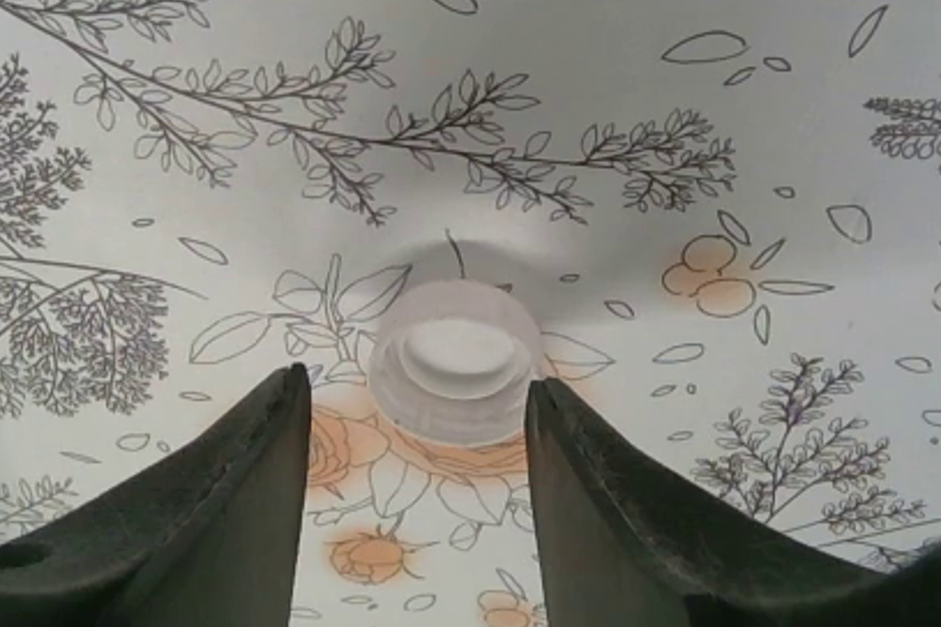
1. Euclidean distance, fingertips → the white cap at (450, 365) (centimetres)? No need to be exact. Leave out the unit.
2
